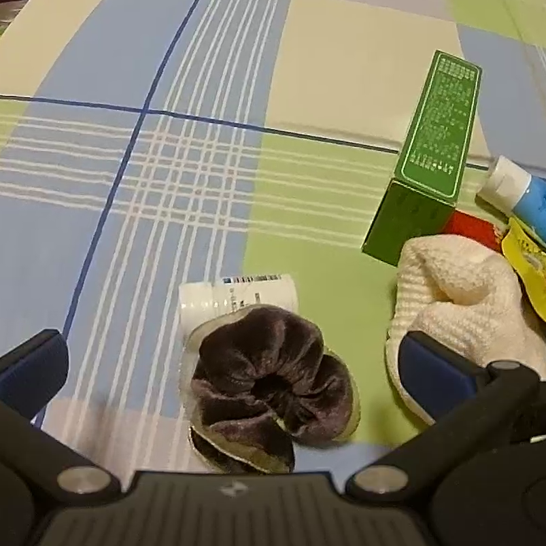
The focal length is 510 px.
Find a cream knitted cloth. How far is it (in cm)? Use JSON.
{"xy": [460, 293], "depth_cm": 17.7}
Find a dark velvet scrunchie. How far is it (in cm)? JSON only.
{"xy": [268, 385], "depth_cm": 16.6}
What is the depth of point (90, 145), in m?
0.27
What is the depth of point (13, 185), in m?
0.25
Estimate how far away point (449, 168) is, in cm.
20.4
